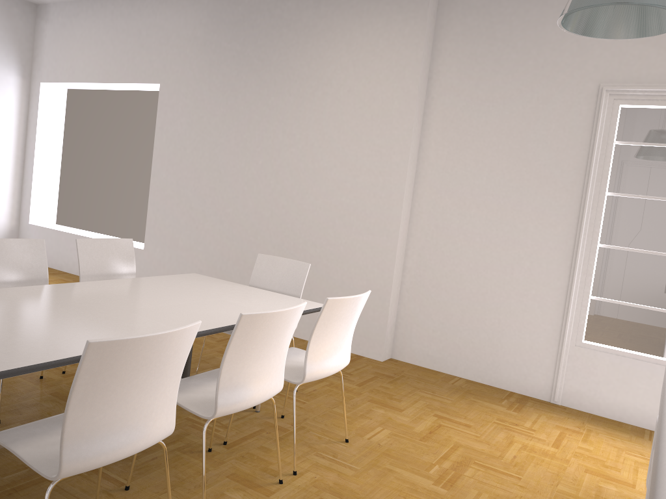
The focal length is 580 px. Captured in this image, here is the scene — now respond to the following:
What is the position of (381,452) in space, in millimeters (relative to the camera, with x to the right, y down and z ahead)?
(280, 1242, 3327)

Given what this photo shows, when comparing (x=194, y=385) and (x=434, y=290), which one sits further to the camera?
(x=434, y=290)

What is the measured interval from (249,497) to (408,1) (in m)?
4.17

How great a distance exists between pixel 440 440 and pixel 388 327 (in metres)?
1.66

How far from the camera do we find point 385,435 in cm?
358

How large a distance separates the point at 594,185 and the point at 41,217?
712cm

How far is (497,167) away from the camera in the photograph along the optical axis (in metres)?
4.83

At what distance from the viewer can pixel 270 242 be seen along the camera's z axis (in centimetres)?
583

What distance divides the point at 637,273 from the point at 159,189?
16.2ft

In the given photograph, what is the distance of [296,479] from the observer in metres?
2.90

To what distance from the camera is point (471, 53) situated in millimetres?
4940

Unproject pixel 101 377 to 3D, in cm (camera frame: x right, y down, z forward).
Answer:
(-72, 44, 180)

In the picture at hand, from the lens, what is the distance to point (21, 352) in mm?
2142

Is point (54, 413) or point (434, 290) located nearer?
point (54, 413)

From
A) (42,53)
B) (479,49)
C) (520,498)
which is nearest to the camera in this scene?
(520,498)

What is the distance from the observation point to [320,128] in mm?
5518

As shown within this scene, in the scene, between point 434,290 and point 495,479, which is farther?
point 434,290

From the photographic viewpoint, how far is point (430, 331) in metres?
5.14

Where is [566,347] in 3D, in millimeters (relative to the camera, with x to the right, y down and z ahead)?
(1835, 871, 4539)

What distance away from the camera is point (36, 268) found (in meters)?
3.67

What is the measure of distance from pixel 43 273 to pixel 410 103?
3.19 m

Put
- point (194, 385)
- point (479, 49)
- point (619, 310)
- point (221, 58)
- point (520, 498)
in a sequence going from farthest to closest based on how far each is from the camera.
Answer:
point (221, 58) > point (479, 49) > point (619, 310) > point (520, 498) > point (194, 385)

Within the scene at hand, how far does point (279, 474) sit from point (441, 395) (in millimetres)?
1970
